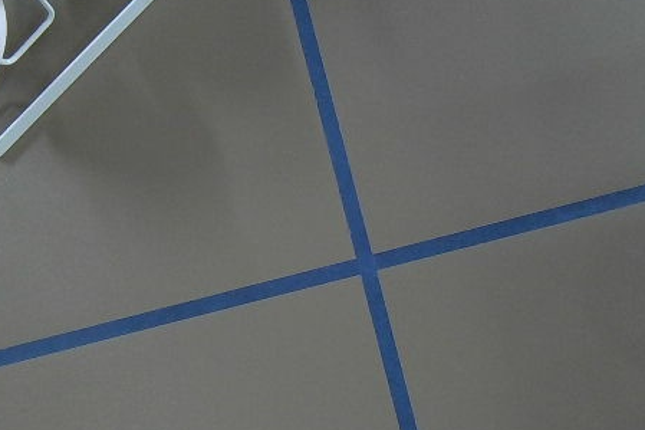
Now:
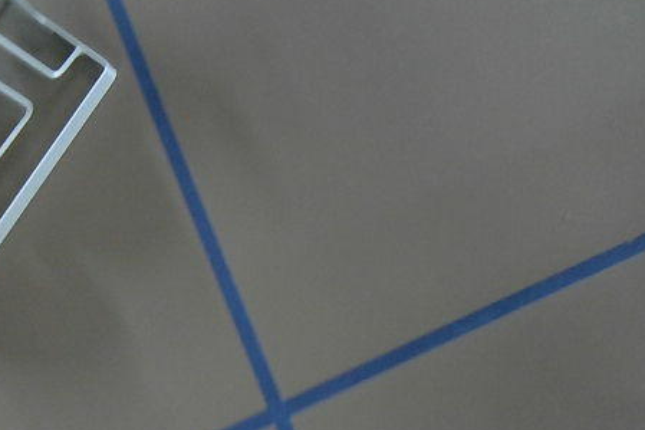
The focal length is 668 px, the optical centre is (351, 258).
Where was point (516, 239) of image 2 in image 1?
[633, 136]
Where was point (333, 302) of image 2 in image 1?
[438, 168]
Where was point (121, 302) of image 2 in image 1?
[220, 132]
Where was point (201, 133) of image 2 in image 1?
out of view
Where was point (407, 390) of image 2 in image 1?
[497, 267]
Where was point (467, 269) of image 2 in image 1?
[579, 158]
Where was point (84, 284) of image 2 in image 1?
[184, 106]
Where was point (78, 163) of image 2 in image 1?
out of view
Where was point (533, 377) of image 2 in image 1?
[627, 275]
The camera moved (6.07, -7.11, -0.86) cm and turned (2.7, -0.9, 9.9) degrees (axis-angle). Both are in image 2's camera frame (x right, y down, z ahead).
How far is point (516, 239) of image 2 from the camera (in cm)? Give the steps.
In image 1: (633, 136)
Lens distortion: small
Corrected for the turn = (633, 136) rotated by (-2.7, 0.9, -9.9) degrees = (620, 120)
Parallax in y = 120 − 239 = -119 px
Pixels from centre = 120 − 258 = -138 px
Depth = (focal length × move down − pixels from centre × move ahead) / parallax = (668 × (-7.11) − (-138) × (-0.86)) / (-119) = (-4749.48 − 118.68) / (-119) = -4868.16 / (-119) = 40.9 cm
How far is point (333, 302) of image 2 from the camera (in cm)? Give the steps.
In image 1: (438, 168)
Lens distortion: small
Corrected for the turn = (438, 168) rotated by (-2.7, 0.9, -9.9) degrees = (434, 185)
Parallax in y = 185 − 302 = -117 px
Pixels from centre = 185 − 258 = -73 px
Depth = (focal length × move down − pixels from centre × move ahead) / parallax = (668 × (-7.11) − (-73) × (-0.86)) / (-117) = (-4749.48 − 62.78) / (-117) = -4812.26 / (-117) = 41.1 cm
